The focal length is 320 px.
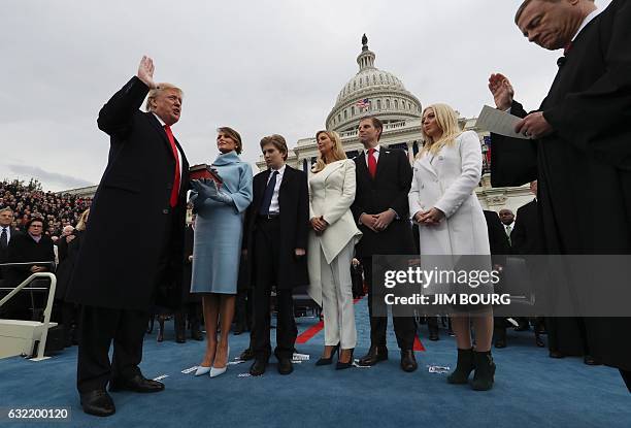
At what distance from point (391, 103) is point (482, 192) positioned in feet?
88.4

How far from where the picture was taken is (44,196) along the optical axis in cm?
1686

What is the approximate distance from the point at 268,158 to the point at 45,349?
3153mm

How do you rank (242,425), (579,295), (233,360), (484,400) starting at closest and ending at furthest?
(579,295)
(242,425)
(484,400)
(233,360)

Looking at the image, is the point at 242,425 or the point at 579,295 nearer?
the point at 579,295

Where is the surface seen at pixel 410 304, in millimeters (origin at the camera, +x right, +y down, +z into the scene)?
(806, 766, 2719)

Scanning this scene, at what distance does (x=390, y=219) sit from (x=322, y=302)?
0.95 metres

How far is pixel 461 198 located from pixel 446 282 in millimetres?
569

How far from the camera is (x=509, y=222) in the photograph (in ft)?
19.6

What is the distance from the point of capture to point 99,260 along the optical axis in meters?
1.86

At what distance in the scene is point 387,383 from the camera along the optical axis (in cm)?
220

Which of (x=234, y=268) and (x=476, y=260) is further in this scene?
(x=234, y=268)

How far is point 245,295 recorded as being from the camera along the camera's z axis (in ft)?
17.9

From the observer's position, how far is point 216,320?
2605mm

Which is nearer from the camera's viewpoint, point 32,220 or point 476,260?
point 476,260

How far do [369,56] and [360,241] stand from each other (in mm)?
72212

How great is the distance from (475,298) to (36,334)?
13.7ft

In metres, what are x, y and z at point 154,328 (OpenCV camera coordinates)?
(-3.07, 2.18, 6.12)

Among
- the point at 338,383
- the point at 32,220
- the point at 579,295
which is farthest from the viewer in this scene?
the point at 32,220

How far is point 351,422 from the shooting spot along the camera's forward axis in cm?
159

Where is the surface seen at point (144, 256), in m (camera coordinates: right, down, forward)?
(-1.05, 0.26, 1.99)

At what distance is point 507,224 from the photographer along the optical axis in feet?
19.9

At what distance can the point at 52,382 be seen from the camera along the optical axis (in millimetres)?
2367
